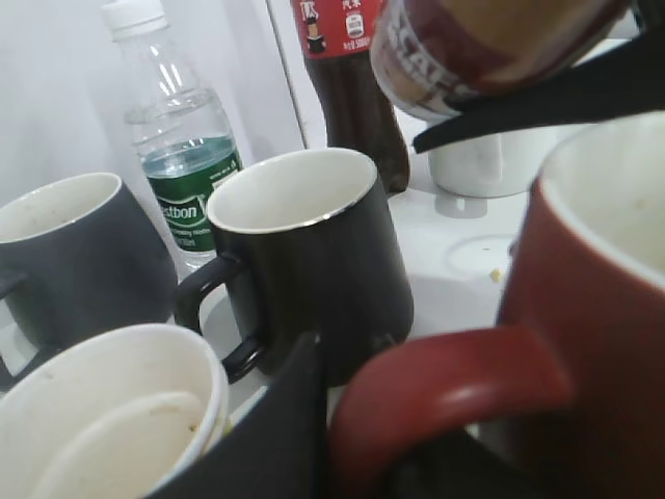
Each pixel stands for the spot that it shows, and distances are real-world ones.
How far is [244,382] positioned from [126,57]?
0.179m

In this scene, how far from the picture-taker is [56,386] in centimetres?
16.1

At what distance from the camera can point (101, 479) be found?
16.1 centimetres

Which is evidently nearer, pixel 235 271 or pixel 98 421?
pixel 98 421

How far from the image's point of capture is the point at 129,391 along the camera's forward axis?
17.1 cm

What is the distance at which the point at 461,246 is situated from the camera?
300mm

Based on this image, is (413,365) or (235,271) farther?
(235,271)

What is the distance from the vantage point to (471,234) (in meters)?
0.309

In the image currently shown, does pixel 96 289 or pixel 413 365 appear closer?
pixel 413 365

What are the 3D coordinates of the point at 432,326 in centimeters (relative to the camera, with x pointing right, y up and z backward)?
(4.9, -4.6, -25.1)

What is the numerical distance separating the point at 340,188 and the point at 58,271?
144 millimetres

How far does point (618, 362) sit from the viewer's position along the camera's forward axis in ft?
0.214

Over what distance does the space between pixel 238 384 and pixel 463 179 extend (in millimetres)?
190

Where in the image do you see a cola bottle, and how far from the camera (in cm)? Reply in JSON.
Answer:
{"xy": [348, 73], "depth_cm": 31.0}

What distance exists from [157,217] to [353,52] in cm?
15.6

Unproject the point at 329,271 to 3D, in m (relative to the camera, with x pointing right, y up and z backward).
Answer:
(-0.001, -0.016, -0.204)

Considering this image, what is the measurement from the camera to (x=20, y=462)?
14.6 centimetres

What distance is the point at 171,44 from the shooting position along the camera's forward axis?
27.9cm
